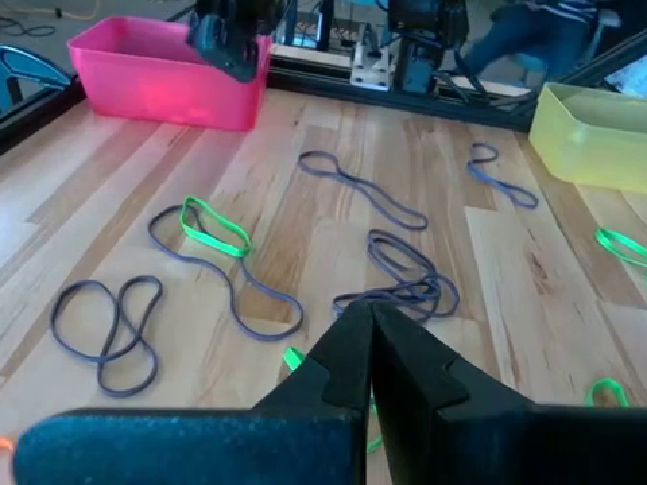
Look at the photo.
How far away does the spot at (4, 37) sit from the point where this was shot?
289.5cm
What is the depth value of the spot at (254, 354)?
25.3cm
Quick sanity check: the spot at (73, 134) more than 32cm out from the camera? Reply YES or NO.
YES
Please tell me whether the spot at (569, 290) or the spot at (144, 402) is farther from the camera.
the spot at (569, 290)
